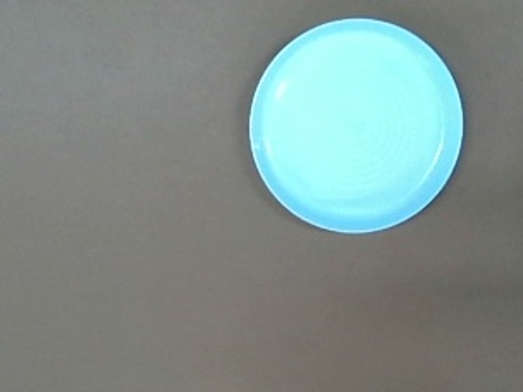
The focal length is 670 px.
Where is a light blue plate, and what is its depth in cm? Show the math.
Pixel: (358, 110)
Edges: (280, 201), (431, 50)
Span in the image = sqrt((431 - 280)**2 + (201 - 50)**2) = 214 px
Real span ~ 18.5 cm
Distance = focal length * real span / span in the image = 670 * 18.5 / 214 = 57.9 cm
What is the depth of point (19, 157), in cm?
61.9
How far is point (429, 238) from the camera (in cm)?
61.4
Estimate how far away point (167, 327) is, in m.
0.641
